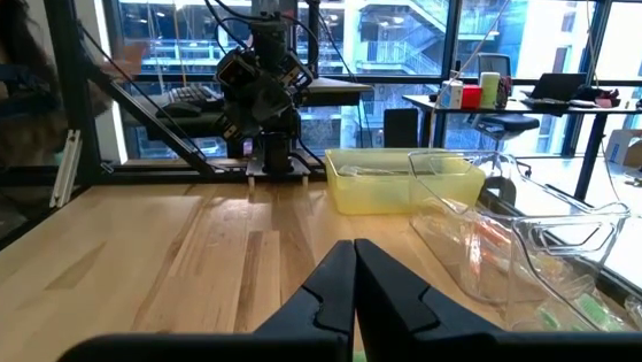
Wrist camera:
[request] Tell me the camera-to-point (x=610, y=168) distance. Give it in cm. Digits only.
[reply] 364.4
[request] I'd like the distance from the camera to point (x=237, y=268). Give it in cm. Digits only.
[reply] 44.8
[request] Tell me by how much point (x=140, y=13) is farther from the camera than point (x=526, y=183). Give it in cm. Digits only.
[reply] 246.8
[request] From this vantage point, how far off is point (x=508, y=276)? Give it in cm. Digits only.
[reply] 42.6
